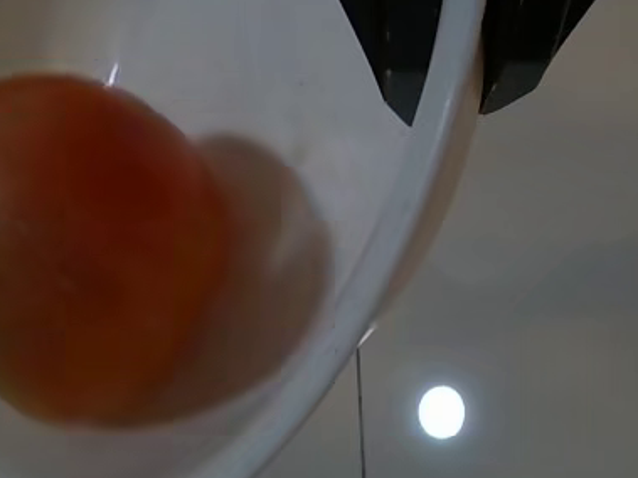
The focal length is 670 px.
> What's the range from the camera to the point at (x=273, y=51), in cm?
13.8 cm
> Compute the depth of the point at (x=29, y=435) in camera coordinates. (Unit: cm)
13.5 cm
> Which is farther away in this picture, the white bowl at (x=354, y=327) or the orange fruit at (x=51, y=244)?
The orange fruit
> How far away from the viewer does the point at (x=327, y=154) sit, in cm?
12.5 cm
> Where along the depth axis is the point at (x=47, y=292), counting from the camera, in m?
0.117 m
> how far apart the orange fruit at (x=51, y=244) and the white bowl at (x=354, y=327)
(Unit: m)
0.064 m
